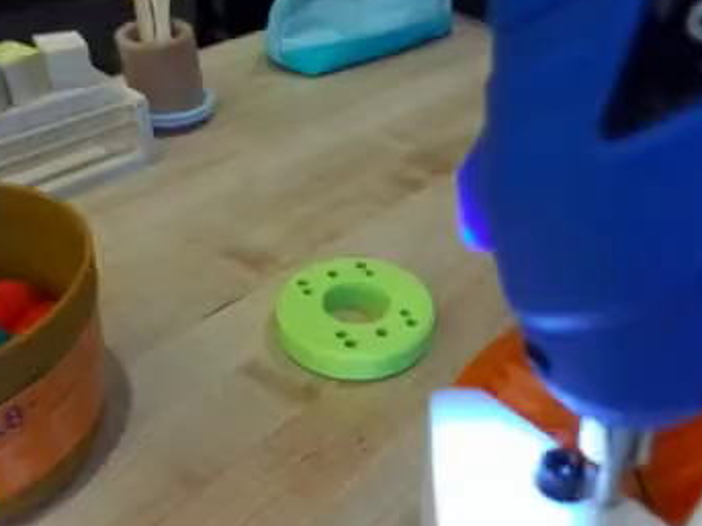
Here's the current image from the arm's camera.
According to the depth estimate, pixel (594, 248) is 109 mm from the camera.
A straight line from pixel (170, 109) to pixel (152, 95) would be 17 mm long.
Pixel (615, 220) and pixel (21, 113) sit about 487 mm from each other.
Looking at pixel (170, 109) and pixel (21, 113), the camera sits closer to pixel (21, 113).
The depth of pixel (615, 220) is 105 mm.
